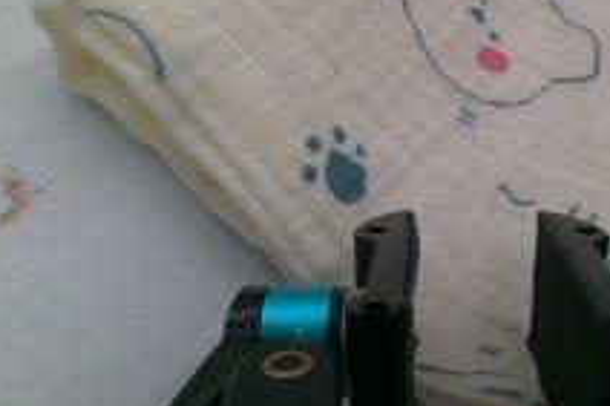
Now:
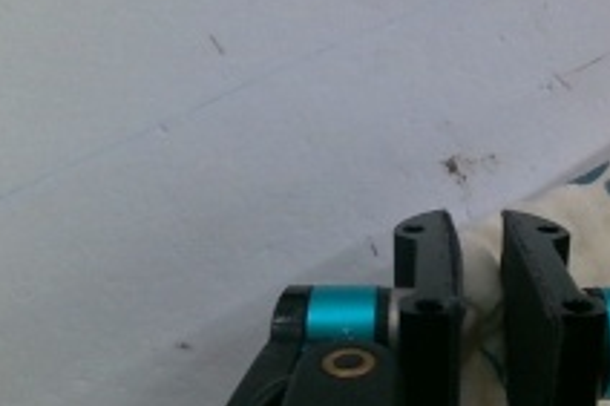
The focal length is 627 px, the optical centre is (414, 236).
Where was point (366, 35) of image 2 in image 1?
out of view
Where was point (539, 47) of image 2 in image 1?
out of view
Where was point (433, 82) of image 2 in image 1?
out of view
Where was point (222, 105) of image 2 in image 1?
out of view
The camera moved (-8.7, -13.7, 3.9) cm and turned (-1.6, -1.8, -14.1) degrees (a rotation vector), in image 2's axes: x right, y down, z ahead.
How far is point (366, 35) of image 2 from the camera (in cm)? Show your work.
Same point in image 1: out of view, so can't triangulate
Depth: about 14.7 cm
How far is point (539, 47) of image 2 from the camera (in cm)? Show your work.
Same point in image 1: out of view, so can't triangulate
Depth: about 15.9 cm
